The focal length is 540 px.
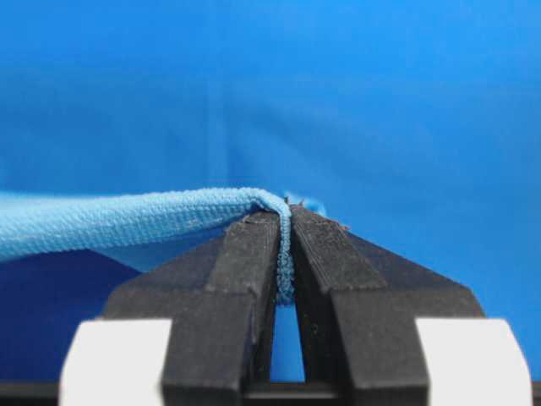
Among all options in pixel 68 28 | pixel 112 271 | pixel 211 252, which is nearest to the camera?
pixel 211 252

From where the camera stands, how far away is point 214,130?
0.956 feet

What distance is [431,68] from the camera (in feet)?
1.077

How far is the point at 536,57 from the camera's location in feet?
1.118

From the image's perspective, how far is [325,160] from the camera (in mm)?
292

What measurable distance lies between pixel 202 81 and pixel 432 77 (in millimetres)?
139

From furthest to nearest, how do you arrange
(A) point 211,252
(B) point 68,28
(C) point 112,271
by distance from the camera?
(B) point 68,28, (C) point 112,271, (A) point 211,252

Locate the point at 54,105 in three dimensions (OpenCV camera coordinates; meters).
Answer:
(-0.110, -0.050, 0.287)

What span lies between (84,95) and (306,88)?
0.407 feet

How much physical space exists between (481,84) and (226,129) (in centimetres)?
16.0

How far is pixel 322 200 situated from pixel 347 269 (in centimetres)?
18.7

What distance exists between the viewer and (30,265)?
9.76 inches

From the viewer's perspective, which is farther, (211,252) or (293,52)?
(293,52)

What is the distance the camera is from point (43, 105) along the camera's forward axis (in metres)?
0.286

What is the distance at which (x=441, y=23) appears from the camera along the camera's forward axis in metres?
0.345

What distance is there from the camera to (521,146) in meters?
0.311

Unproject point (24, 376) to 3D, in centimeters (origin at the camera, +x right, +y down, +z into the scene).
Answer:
(-10.0, 7.5, 22.6)

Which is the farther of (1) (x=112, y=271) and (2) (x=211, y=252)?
(1) (x=112, y=271)

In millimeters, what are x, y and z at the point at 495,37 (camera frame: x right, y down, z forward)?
(151, -104, 344)

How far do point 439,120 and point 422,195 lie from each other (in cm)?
5.2

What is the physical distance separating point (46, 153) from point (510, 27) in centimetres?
29.6

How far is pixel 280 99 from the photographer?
0.306 meters
